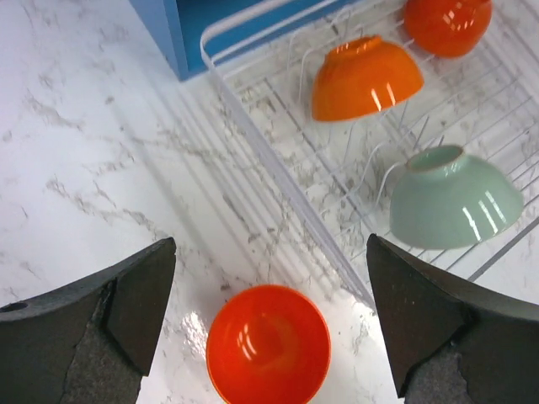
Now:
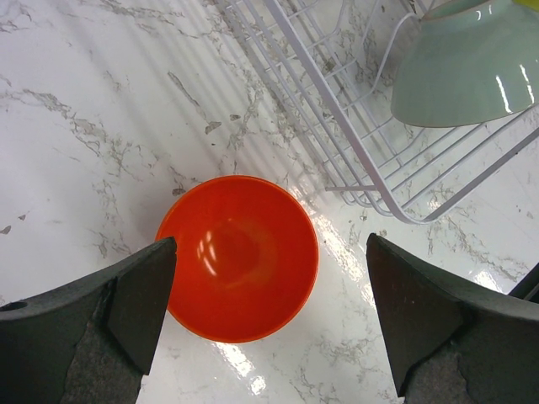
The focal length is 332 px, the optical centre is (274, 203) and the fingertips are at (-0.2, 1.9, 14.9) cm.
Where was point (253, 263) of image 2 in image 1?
[280, 351]
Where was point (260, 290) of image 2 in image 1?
[285, 374]
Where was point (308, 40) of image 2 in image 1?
[329, 170]
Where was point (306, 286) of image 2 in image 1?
[322, 370]
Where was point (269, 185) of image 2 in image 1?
[293, 292]
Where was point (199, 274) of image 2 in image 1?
[239, 358]
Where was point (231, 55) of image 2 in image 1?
[269, 182]
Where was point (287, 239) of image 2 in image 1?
[307, 333]
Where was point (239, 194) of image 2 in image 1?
[271, 297]
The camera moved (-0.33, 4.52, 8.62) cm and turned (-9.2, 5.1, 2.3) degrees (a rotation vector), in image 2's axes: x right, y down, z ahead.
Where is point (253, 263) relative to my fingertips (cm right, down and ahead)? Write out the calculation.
In image 1: (280, 351)
Lens distortion: small
Corrected for the turn = (280, 351) rotated by (9.2, -5.1, -2.3) degrees = (255, 291)
Shift in y = 291 − 263 = 28 px
Pixels from centre = 291 − 203 = 88 px
Depth = (focal length × move down − pixels from centre × move ahead) ÷ shift = (332 × 4.52 − 88 × 8.62) ÷ 28 = (1500.64 − 758.56) ÷ 28 = 742.08 ÷ 28 = 26.5 cm
Right of the camera = (x − centre x) × depth ÷ focal length = (253 − 274) × 26.5 ÷ 332 = -1.7 cm
Down from the camera = (y − centre y) × depth ÷ focal length = (263 − 203) × 26.5 ÷ 332 = 4.8 cm
From the fingertips = (right, down, depth) − fingertips = (-1.7, 4.8, 26.5) − (-0.2, 1.9, 14.9) = (-1.5, 2.9, 11.6) cm
Between the fingers? no
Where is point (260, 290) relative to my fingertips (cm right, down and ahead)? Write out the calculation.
In image 1: (285, 374)
Lens distortion: small, but the parallax is too slight for a reliable depth
Depth by eye ≈ 25.0 cm
Right of the camera = (x − centre x) × depth ÷ focal length = (260 − 274) × 25.0 ÷ 332 = -1.1 cm
Down from the camera = (y − centre y) × depth ÷ focal length = (290 − 203) × 25.0 ÷ 332 = 6.6 cm
From the fingertips = (right, down, depth) − fingertips = (-1.1, 6.6, 25.0) − (-0.2, 1.9, 14.9) = (-0.9, 4.7, 10.1) cm
Between the fingers? no
